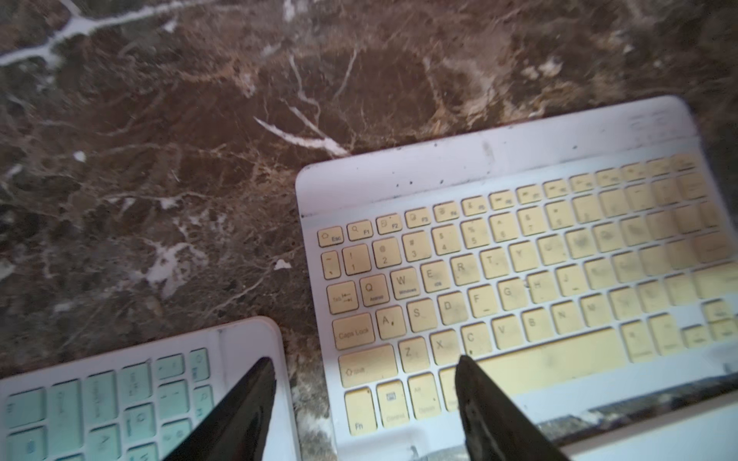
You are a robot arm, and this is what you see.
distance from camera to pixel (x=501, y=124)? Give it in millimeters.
164 millimeters
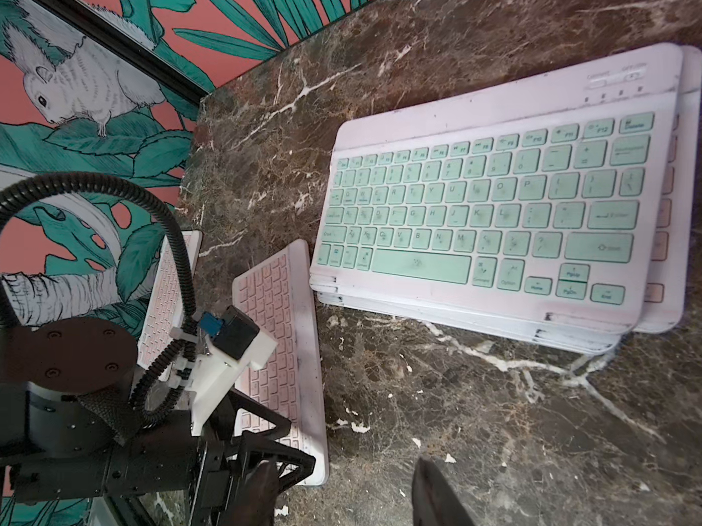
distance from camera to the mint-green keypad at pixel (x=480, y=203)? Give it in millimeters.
236 millimeters
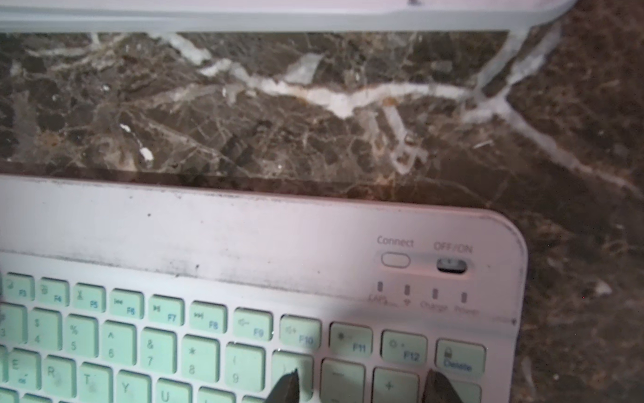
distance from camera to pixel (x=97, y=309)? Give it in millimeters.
118 millimeters
